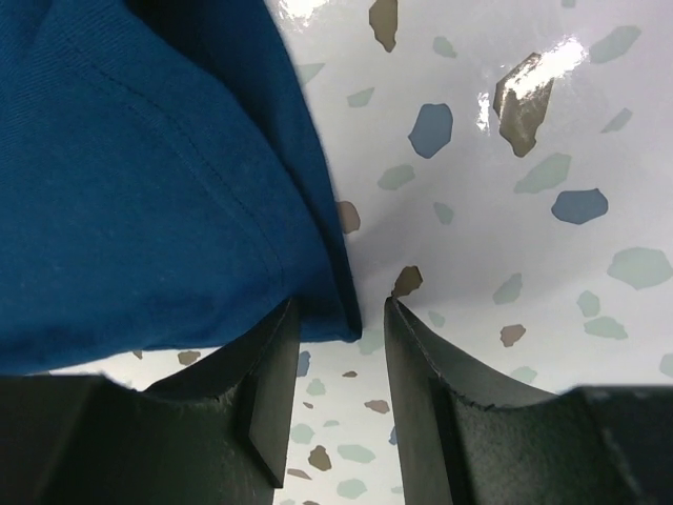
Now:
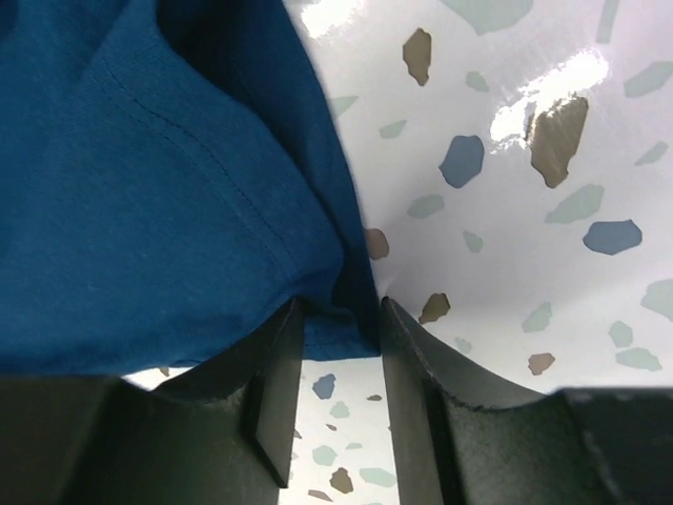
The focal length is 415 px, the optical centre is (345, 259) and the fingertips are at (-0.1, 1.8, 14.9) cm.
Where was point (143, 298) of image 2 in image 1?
[113, 277]
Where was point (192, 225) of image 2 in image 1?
[161, 199]
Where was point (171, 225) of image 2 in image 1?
[139, 201]
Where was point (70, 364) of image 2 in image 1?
[39, 348]
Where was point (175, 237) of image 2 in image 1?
[143, 213]
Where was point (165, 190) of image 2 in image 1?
[131, 163]
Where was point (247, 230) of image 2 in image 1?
[217, 207]
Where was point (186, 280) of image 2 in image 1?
[157, 259]
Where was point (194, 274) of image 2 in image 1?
[164, 250]
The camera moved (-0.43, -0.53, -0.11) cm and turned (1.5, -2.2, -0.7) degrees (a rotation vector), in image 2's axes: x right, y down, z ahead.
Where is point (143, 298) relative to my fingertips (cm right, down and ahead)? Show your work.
Same point in image 1: (113, 277)
Lens distortion: small
Without the rotation = (113, 277) rotated by (-1.5, 2.2, 0.7) degrees = (133, 285)
Parallax in y = 285 - 298 = -13 px
Pixels from centre = 285 - 259 = 26 px
Depth = (focal length × move down - pixels from centre × move ahead) / parallax = (415 × (-0.53) - 26 × (-0.11)) / (-13) = (-219.95 - (-2.86)) / (-13) = -217.09 / (-13) = 16.7 cm
Right of the camera = (x - centre x) × depth / focal length = (143 - 345) × 16.7 / 415 = -8.1 cm
Down from the camera = (y - centre y) × depth / focal length = (298 - 259) × 16.7 / 415 = 1.6 cm
Offset = (right, down, depth) - fingertips = (-8.1, 1.6, 16.7) - (-0.1, 1.8, 14.9) = (-8.0, -0.2, 1.8) cm
Would closing now pinch that exact spot? no
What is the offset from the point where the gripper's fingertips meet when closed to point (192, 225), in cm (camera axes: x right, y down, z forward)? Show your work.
Same point in image 1: (161, 199)
Lens distortion: small
Without the rotation = (161, 199) rotated by (-1.5, 2.2, 0.7) degrees = (181, 209)
Parallax in y = 209 - 225 = -16 px
Pixels from centre = 209 - 259 = -50 px
Depth = (focal length × move down - pixels from centre × move ahead) / parallax = (415 × (-0.53) - (-50) × (-0.11)) / (-16) = (-219.95 - 5.5) / (-16) = -225.45 / (-16) = 14.1 cm
Right of the camera = (x - centre x) × depth / focal length = (192 - 345) × 14.1 / 415 = -5.2 cm
Down from the camera = (y - centre y) × depth / focal length = (225 - 259) × 14.1 / 415 = -1.2 cm
Offset = (right, down, depth) - fingertips = (-5.2, -1.2, 14.1) - (-0.1, 1.8, 14.9) = (-5.1, -3.0, -0.8) cm
Would closing now pinch that exact spot? no
